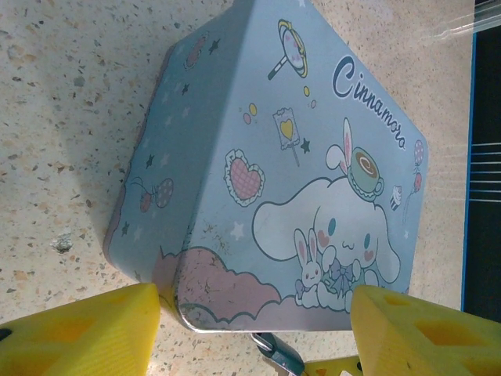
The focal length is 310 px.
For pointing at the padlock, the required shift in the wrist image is down.
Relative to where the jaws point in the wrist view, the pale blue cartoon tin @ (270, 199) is 2.0 centimeters up.
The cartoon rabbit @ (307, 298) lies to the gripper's right.
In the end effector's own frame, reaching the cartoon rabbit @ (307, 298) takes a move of 2.1 centimeters right, 2.1 centimeters down and 2.1 centimeters forward.
